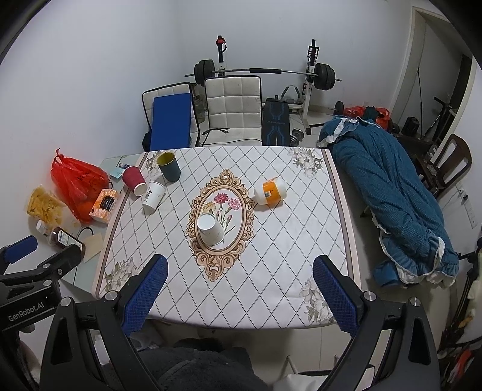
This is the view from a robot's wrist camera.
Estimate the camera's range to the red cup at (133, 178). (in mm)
677
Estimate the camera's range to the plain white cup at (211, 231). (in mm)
516
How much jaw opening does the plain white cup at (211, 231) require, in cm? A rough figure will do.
7
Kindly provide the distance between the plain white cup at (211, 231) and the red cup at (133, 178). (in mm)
439
